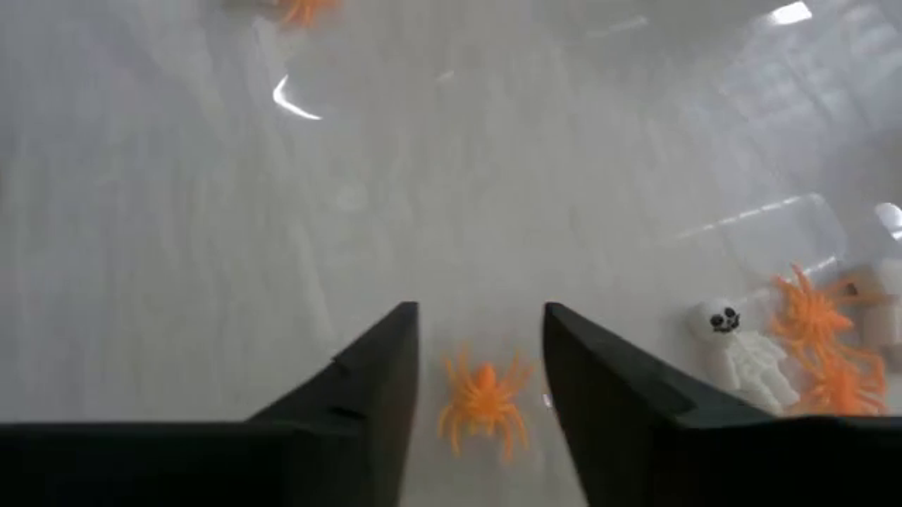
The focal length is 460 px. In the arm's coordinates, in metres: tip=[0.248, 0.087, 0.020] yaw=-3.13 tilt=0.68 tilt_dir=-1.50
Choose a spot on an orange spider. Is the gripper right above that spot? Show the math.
Orange spider: pixel (484, 403)
Spot straight below the gripper: (489, 344)
Error right in the image: about -0.001 m
Error up in the image: about -0.017 m
Image right, in the arm's axes = (cos(yaw), sin(yaw)) = (cos(-3.13), sin(-3.13)) = (-1.000, -0.012)
Image up, in the arm's axes = (-sin(yaw), cos(yaw)) = (0.012, -1.000)
Move = error right * image right + error up * image up = -0.001 * (-1.000, -0.012) + (-0.017) * (0.012, -1.000) = (0.001, 0.017) m
Goal = tip + move = (0.248, 0.087) + (0.001, 0.017) = (0.249, 0.104) m
Length of the move = sqrt(0.001^2 + 0.017^2) = 0.017 m
Lined up (within 0.02 m)? 0.017 < 0.02, so yes
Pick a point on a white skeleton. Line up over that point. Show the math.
White skeleton: pixel (746, 357)
Spot straight below the gripper: (489, 344)
Error right in the image: about 0.072 m
Error up in the image: about -0.005 m
Image right, in the arm's axes = (cos(yaw), sin(yaw)) = (cos(-3.13), sin(-3.13)) = (-1.000, -0.012)
Image up, in the arm's axes = (-sin(yaw), cos(yaw)) = (0.012, -1.000)
Move = error right * image right + error up * image up = 0.072 * (-1.000, -0.012) + (-0.005) * (0.012, -1.000) = (-0.072, 0.004) m
Goal = tip + move = (0.248, 0.087) + (-0.072, 0.004) = (0.176, 0.091) m
Length of the move = sqrt((-0.072)^2 + 0.004^2) = 0.072 m
Lined up before moving (within 0.02 m)? 0.072 >= 0.02, so no
